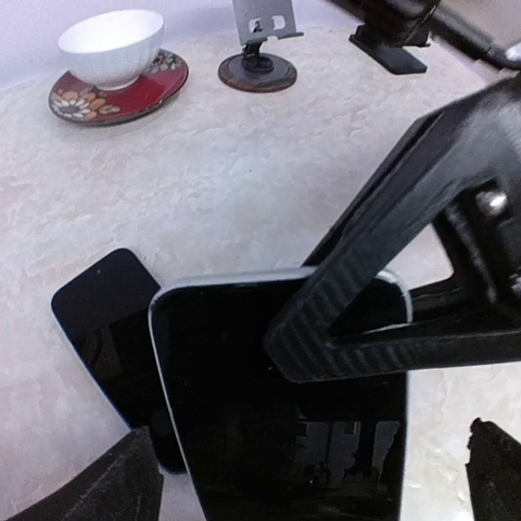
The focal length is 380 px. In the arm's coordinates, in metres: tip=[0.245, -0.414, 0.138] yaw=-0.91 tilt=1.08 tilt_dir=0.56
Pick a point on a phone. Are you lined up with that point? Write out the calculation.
Phone: at (277, 449)
Spot straight below the gripper: (304, 456)
Error right in the image ≈ -0.008 m
Error up in the image ≈ 0.003 m
Image right, in the arm's axes = (cos(yaw), sin(yaw)) = (cos(-0.91), sin(-0.91)) = (0.614, -0.790)
Image up, in the arm's axes = (-sin(yaw), cos(yaw)) = (0.790, 0.614)
Move = error right × image right + error up × image up = -0.008 × (0.614, -0.790) + 0.003 × (0.790, 0.614) = (-0.003, 0.008) m
Goal = tip + move = (0.245, -0.414) + (-0.003, 0.008) = (0.242, -0.406) m
Distance to move = √((-0.003)² + 0.008²) = 0.009 m
Lined up (within 0.02 m)? 0.009 < 0.02, so yes
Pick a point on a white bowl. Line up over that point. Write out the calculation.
White bowl: at (105, 60)
Spot straight below the gripper: (304, 456)
Error right in the image ≈ -0.183 m
Error up in the image ≈ 0.318 m
Image right, in the arm's axes = (cos(yaw), sin(yaw)) = (cos(-0.91), sin(-0.91)) = (0.614, -0.790)
Image up, in the arm's axes = (-sin(yaw), cos(yaw)) = (0.790, 0.614)
Move = error right × image right + error up × image up = -0.183 × (0.614, -0.790) + 0.318 × (0.790, 0.614) = (0.139, 0.340) m
Goal = tip + move = (0.245, -0.414) + (0.139, 0.340) = (0.384, -0.074) m
Distance to move = √(0.139² + 0.340²) = 0.367 m
Lined up to begin with (within 0.02 m)? 0.367 ≥ 0.02, so no
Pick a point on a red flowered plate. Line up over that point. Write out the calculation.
Red flowered plate: at (76, 102)
Spot straight below the gripper: (304, 456)
Error right in the image ≈ -0.229 m
Error up in the image ≈ 0.324 m
Image right, in the arm's axes = (cos(yaw), sin(yaw)) = (cos(-0.91), sin(-0.91)) = (0.614, -0.790)
Image up, in the arm's axes = (-sin(yaw), cos(yaw)) = (0.790, 0.614)
Move = error right × image right + error up × image up = -0.229 × (0.614, -0.790) + 0.324 × (0.790, 0.614) = (0.115, 0.380) m
Goal = tip + move = (0.245, -0.414) + (0.115, 0.380) = (0.360, -0.034) m
Distance to move = √(0.115² + 0.380²) = 0.397 m
Lined up to begin with (within 0.02 m)? 0.397 ≥ 0.02, so no
